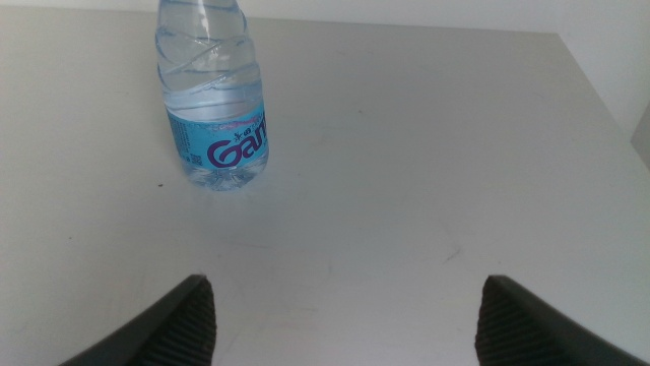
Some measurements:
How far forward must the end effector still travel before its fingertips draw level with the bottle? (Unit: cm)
18.1 cm
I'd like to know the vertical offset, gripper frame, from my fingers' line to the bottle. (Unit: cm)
Up by 4.0 cm
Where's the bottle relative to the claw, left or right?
Left
